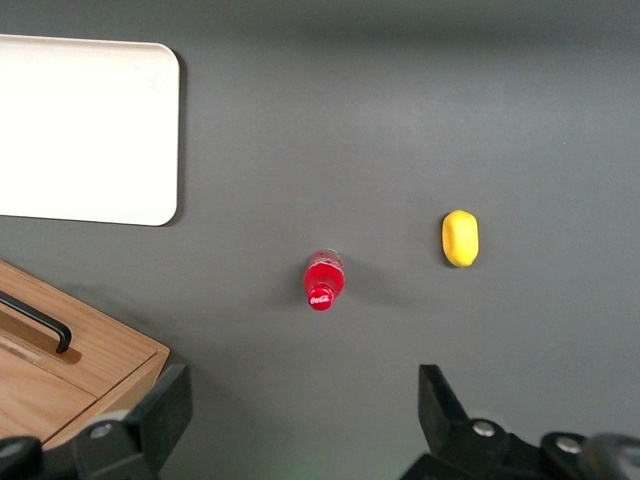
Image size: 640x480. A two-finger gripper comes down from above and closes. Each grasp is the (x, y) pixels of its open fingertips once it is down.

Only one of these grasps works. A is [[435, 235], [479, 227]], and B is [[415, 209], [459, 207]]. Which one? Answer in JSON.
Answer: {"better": "A", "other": "finger_hits_object"}

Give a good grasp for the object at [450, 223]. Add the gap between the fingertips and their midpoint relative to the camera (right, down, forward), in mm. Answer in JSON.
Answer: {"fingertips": [[435, 239], [479, 235]], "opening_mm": 67, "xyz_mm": [201, -5, 582]}

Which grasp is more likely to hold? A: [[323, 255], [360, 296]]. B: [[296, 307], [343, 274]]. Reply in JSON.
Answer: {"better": "B", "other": "misses"}

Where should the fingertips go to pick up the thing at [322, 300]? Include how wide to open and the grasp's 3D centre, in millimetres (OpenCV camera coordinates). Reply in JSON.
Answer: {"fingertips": [[306, 263], [337, 320]], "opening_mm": 78, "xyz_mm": [-3, 61, 458]}

